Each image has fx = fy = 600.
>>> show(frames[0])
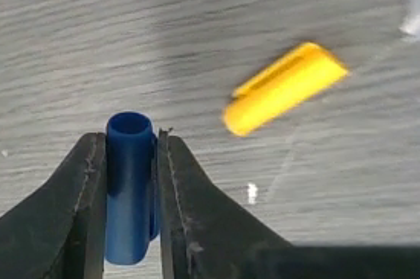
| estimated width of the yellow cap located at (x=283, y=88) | 1.5 cm |
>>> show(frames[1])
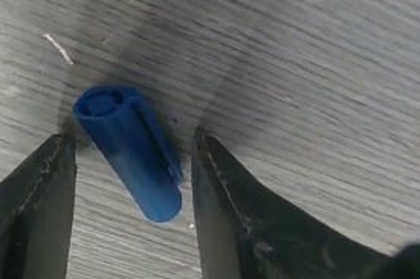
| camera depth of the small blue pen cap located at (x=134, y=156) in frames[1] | 14.0 cm |
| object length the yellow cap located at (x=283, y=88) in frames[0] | 4.2 cm |
